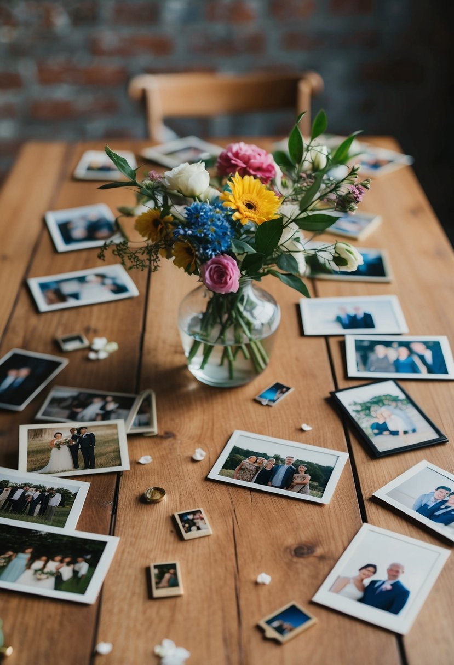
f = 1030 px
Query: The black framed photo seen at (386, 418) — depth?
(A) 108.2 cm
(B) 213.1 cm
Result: A
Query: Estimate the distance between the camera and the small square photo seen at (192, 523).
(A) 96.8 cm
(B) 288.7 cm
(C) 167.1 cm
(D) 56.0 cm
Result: A
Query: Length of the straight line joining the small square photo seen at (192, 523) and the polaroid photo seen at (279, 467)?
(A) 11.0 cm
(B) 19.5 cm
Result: A
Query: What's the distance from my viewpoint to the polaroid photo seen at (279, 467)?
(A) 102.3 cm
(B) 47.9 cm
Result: A
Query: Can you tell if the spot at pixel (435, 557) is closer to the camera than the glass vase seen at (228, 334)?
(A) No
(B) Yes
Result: B
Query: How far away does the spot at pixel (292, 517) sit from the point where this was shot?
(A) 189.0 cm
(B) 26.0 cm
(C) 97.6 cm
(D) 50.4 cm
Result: C
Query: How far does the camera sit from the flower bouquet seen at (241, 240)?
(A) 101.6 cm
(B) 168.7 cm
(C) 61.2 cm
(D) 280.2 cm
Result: A
